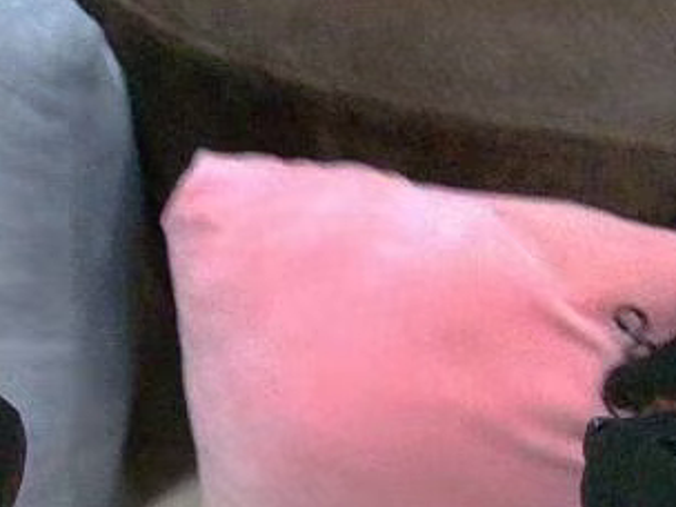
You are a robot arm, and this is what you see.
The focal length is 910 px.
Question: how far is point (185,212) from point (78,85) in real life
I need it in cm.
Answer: 7.9 cm

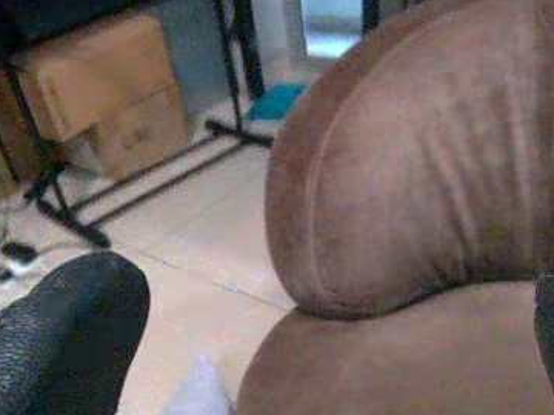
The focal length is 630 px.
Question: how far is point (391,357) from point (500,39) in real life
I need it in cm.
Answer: 38.2 cm

